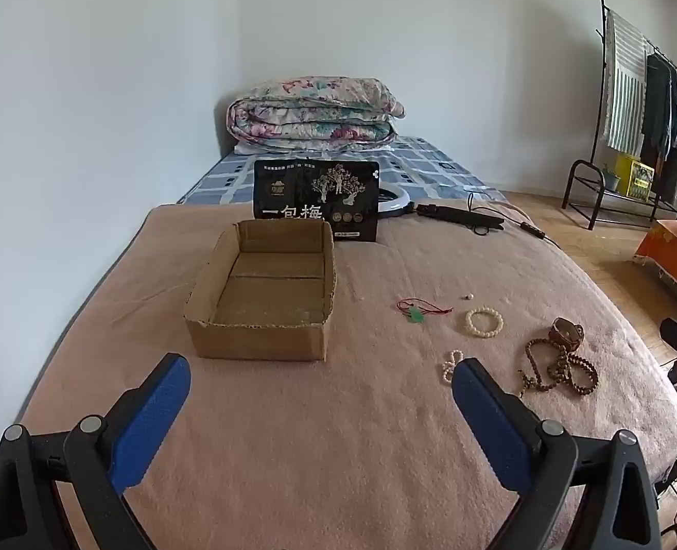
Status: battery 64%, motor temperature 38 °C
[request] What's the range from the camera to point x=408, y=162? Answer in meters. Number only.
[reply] 1.154
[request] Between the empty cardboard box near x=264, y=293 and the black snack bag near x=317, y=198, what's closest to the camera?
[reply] empty cardboard box
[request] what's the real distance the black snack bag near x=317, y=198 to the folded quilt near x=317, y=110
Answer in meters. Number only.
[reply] 0.797
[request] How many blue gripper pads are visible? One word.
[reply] Two
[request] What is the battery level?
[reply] 64%
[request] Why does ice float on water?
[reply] Ice floats because it is less dense than liquid water.
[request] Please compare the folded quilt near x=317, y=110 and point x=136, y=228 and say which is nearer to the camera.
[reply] point x=136, y=228
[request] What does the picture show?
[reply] Two gripper arms with blue pads reach over a bed with an open cardboard box, a black package and some jewelry on a pinkish-brown blanket.
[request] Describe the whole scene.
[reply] A bed covered with a pinkish-brown blanket stands beside a plain pale wall, with a folded floral quilt at the far end. An open cardboard box, a black package and several pieces of beaded or corded jewelry lie on the blanket. Clothes hang on a black rack at the right, and gripper arms with blue pads reach in from the bottom.
